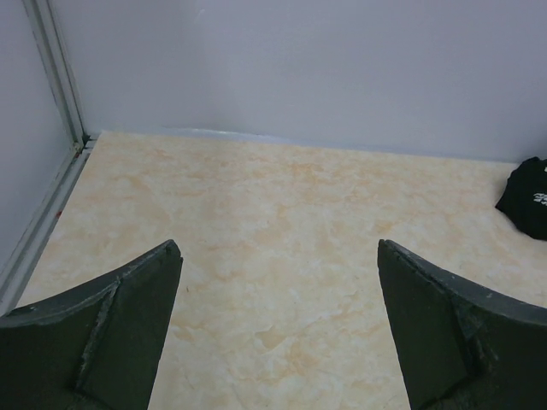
Operator: Depth of the point at column 224, row 349 from the viewer? Tell me briefly.
Robot: Depth: 42.5 cm.
Operator: Depth of the point at column 67, row 12 from the viewer? Tell me briefly.
Robot: Depth: 56.7 cm.
Operator: Depth of the point at column 194, row 105 from the viewer? Tell me briefly.
Robot: Depth: 71.4 cm.
Operator: Depth of the point at column 92, row 212 from the viewer? Tell me briefly.
Robot: Depth: 54.8 cm.
Operator: Depth of the point at column 3, row 184 from the viewer? Tell me briefly.
Robot: Depth: 49.0 cm.
Operator: Depth of the point at column 255, row 100 from the viewer? Tell me briefly.
Robot: Depth: 72.0 cm.
